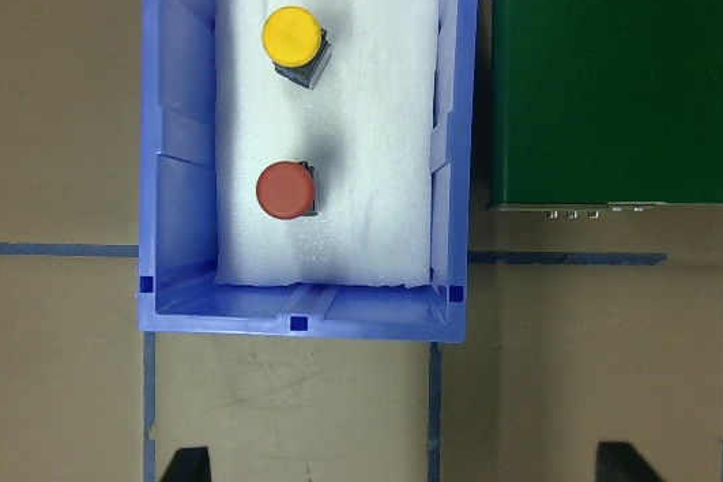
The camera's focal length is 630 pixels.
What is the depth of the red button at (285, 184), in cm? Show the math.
Physical size ≈ 3.7 cm
Edges: (285, 161), (285, 218)
Size in the image = 218 − 161 = 57 px
Distance from the camera = focal length × physical size ÷ size in the image = 630 × 3.7 ÷ 57 = 40.9 cm
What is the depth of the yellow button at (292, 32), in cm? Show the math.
Physical size ≈ 4.0 cm
Edges: (292, 6), (292, 67)
Size in the image = 67 − 6 = 61 px
Distance from the camera = focal length × physical size ÷ size in the image = 630 × 4.0 ÷ 61 = 41.3 cm
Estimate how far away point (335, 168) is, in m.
0.490
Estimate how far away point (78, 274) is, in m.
0.536
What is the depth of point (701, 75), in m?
0.435
